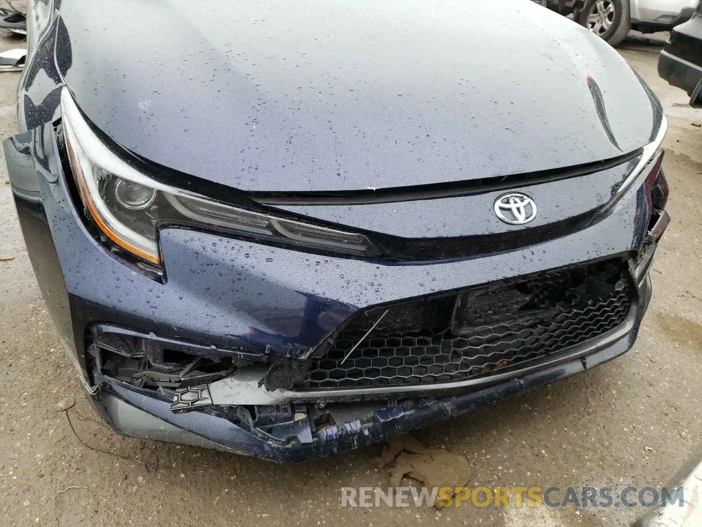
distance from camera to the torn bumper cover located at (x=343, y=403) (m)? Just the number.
1.94
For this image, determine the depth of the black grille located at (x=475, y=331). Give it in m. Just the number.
2.01
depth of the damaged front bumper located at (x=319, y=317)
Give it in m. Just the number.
1.75
